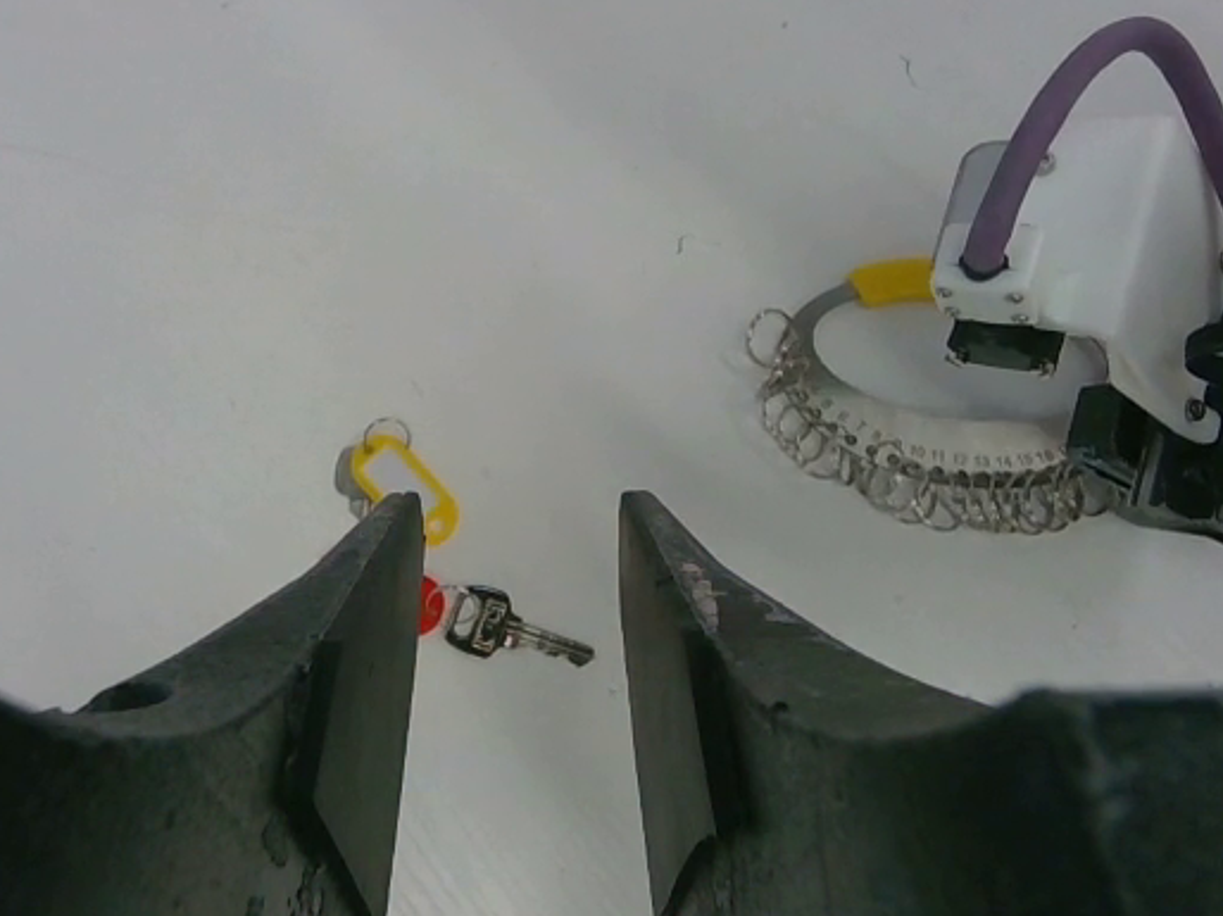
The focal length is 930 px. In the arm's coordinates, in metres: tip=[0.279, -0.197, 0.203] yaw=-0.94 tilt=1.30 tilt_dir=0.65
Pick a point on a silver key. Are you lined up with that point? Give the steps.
Silver key: pixel (512, 629)
Where the gripper would land if lowered straight down: (558, 667)
Offset right in the image ~ -0.015 m
Offset up in the image ~ 0.013 m
Image right, in the arm's axes = (cos(yaw), sin(yaw)) = (cos(-0.94), sin(-0.94)) = (0.590, -0.808)
Image up, in the arm's axes = (-sin(yaw), cos(yaw)) = (0.808, 0.590)
Move = offset right * image right + offset up * image up = -0.015 * (0.590, -0.808) + 0.013 * (0.808, 0.590) = (0.002, 0.020) m
Goal = tip + move = (0.279, -0.197) + (0.002, 0.020) = (0.281, -0.177) m
Distance to move = sqrt(0.002**2 + 0.020**2) = 0.02010 m
Lined up (within 0.02 m)? 0.02010 >= 0.02, so no
